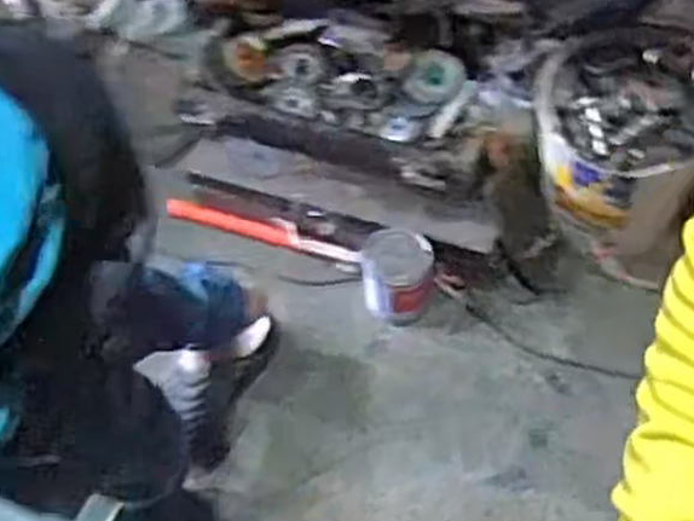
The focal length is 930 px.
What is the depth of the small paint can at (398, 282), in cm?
147.5
